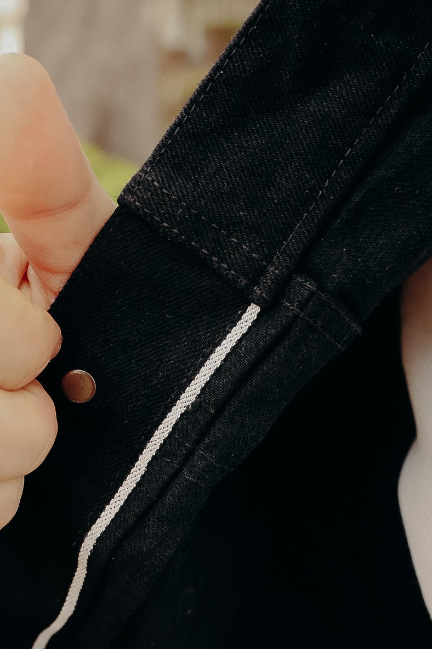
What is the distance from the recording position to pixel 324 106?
2.03 ft

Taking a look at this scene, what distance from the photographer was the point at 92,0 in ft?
20.3

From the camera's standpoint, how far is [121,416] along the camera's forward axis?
0.66 m

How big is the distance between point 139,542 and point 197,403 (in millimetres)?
149

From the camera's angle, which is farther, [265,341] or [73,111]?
[73,111]

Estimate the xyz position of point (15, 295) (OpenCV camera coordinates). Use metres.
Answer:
(-0.16, -0.02, 0.57)

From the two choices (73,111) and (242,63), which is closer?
(242,63)

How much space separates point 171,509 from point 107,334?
0.57ft

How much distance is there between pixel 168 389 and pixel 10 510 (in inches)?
6.7

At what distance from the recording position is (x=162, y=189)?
24.7 inches

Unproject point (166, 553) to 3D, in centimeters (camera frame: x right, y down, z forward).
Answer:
(-5, 22, 67)

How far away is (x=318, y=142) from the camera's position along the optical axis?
0.62 meters

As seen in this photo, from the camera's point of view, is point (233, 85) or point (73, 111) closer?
point (233, 85)

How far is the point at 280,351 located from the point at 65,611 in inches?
14.0

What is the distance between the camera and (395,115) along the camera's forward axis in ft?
2.02

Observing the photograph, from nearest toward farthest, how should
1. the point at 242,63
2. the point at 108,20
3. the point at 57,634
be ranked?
the point at 242,63 → the point at 57,634 → the point at 108,20

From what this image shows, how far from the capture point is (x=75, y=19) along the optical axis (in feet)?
20.4

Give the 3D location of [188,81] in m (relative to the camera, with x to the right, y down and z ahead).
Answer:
(-0.34, -3.00, 8.90)

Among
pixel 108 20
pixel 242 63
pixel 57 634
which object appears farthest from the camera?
pixel 108 20

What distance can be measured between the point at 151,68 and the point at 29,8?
1142 millimetres

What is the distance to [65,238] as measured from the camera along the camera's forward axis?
0.66 m

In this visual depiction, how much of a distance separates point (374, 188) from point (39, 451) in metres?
0.37

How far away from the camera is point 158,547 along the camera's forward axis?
667mm
